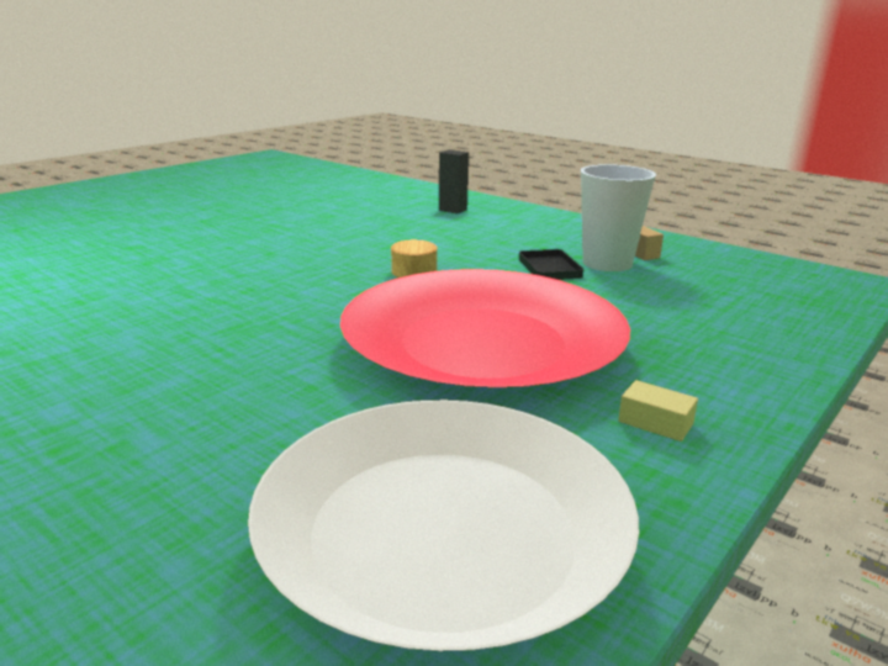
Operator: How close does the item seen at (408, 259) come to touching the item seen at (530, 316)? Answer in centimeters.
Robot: 4.4
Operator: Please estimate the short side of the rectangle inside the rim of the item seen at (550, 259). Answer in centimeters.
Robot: 4.9
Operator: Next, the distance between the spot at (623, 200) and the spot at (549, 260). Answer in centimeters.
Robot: 11.0
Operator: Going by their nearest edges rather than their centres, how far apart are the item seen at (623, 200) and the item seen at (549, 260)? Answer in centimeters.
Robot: 1.5
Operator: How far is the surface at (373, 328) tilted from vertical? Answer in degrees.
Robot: 64
